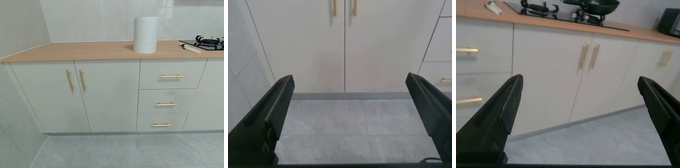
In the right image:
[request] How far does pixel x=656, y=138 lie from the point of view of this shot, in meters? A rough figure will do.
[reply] Looks like 1.35 meters.
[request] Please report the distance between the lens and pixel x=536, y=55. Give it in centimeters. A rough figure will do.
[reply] It's about 71 centimeters away.
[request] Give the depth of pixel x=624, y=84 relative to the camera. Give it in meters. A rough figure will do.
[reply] I'd estimate 1.24 meters.
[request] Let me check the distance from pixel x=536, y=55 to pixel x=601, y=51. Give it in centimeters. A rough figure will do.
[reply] I'd say 40 centimeters.
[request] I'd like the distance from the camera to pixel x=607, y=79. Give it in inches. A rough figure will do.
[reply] Roughly 43 inches.
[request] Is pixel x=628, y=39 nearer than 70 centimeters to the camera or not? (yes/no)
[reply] No
